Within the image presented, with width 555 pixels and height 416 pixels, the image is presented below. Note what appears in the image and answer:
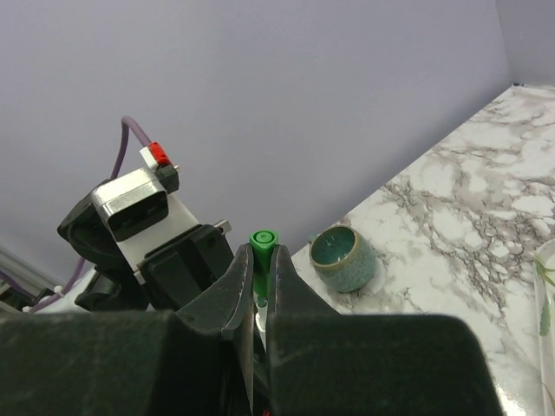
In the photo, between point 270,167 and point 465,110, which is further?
point 465,110

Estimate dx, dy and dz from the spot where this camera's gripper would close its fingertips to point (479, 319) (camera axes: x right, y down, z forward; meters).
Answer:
(0.275, 0.128, 0.306)

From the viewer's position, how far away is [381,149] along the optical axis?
750 millimetres

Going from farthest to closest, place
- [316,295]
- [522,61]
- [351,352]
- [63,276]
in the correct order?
[522,61]
[63,276]
[316,295]
[351,352]

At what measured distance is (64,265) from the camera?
0.65 m

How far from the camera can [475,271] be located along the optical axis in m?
0.50

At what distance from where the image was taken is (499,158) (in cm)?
62.5

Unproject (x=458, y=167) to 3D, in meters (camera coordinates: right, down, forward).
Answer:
(0.352, -0.083, 0.667)

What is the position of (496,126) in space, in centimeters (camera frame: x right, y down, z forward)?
(44.0, -16.8, 68.4)

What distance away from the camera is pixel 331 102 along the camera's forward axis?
66.8 centimetres

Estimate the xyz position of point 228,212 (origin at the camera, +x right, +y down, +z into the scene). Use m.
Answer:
(-0.106, 0.006, 0.708)

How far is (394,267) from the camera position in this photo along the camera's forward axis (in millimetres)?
590

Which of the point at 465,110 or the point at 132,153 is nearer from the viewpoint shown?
the point at 132,153

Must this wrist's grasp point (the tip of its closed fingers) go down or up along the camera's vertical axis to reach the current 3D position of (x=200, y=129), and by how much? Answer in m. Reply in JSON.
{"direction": "up", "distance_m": 0.165}

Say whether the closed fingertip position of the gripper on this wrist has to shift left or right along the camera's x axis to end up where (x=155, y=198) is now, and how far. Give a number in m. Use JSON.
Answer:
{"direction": "left", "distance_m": 0.075}

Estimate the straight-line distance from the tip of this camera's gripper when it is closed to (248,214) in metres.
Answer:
0.58

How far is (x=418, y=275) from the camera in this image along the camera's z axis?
55.3 centimetres

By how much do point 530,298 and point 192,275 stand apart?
1.453ft

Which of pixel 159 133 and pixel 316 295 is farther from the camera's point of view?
pixel 159 133

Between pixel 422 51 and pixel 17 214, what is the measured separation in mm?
817

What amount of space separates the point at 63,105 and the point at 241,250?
21.59 inches

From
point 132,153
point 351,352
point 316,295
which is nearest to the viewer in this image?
point 351,352

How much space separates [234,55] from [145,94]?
0.17 metres

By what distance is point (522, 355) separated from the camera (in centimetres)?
40.2

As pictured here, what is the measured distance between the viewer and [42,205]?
0.59 metres

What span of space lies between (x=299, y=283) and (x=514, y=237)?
0.54 metres

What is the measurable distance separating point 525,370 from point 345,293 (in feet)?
0.91
